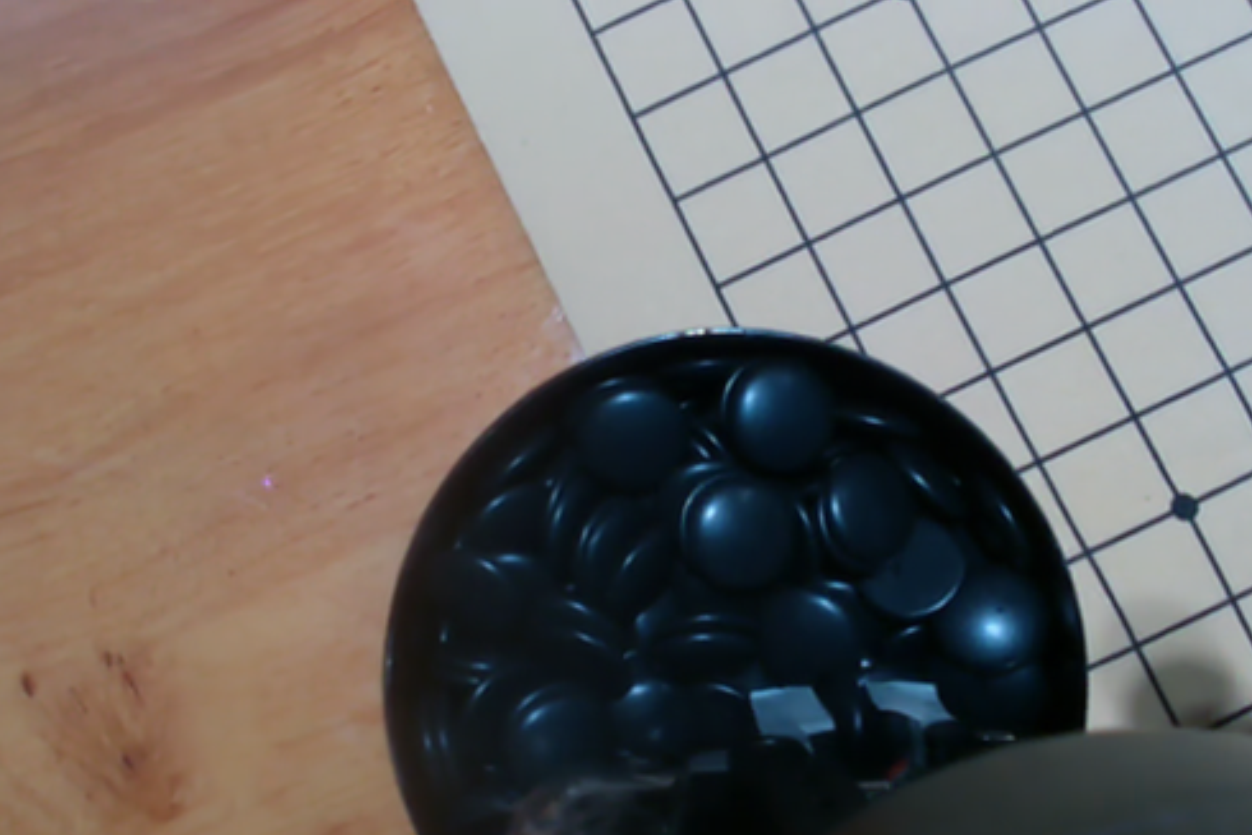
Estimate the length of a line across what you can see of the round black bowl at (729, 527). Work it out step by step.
Physical size ≈ 12.3 cm
Edges: (388, 633), (1032, 504)
Size in the image = √((1032 - 388)² + (633 - 504)²) = 657 px
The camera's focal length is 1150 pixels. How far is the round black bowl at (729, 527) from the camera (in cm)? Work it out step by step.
Depth = focal length · physical size / size in the image = 1150 · 12.3 / 657 = 21.5 cm
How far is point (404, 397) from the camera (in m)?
0.268
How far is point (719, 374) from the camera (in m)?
0.224
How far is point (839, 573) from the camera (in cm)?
22.2
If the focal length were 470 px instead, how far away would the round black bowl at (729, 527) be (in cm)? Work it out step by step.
Depth = focal length · physical size / size in the image = 470 · 12.3 / 657 = 8.8 cm
